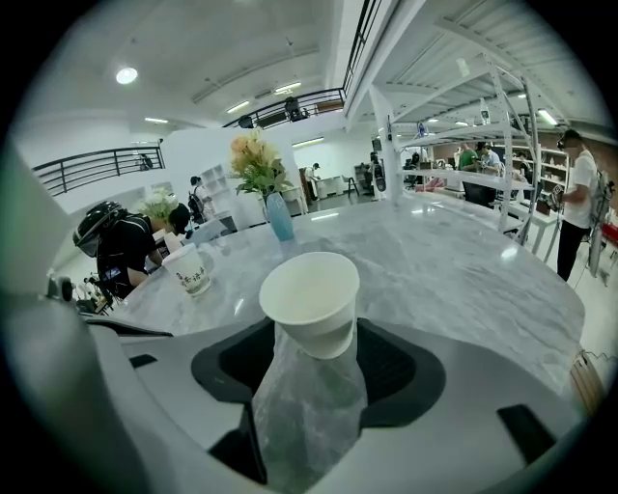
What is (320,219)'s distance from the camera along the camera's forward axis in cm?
48.6

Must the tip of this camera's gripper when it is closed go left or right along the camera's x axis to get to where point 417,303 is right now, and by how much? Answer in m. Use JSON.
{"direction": "right", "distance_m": 0.120}

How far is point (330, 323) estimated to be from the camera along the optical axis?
75 mm

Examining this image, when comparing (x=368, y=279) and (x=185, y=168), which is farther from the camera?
(x=185, y=168)

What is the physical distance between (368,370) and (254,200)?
3.705 m

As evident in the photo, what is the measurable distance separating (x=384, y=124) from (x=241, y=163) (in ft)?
9.018

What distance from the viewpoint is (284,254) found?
0.316 meters

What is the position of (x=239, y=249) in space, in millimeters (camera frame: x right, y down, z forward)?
(-222, -2, 417)

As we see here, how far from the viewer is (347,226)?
14.91 inches

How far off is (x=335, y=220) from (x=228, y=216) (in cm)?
343.1

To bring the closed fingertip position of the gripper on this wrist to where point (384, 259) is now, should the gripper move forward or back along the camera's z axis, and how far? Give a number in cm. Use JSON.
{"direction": "forward", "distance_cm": 11.0}

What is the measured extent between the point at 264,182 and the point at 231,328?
12.62 inches

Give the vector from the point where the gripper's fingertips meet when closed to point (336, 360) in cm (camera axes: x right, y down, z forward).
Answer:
(2.7, 4.3, 0.2)

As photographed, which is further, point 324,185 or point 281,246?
point 324,185

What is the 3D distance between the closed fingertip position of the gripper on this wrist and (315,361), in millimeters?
47

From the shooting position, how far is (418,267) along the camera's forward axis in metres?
0.178

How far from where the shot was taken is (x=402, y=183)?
226.8cm

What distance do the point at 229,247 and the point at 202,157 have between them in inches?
157.42

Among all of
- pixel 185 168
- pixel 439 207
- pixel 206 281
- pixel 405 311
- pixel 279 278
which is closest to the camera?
pixel 279 278

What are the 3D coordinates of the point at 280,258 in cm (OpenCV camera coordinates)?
(-6.9, 1.7, 30.5)

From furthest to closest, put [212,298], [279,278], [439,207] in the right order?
[439,207] > [212,298] > [279,278]

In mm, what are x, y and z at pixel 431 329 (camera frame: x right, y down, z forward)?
(110, 74, 103)

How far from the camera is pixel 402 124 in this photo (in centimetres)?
173.5

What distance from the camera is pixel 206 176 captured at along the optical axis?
2.893 m

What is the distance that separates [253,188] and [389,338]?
1.280 feet

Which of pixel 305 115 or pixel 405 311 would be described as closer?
pixel 405 311

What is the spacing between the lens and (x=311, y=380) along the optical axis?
3.80 inches
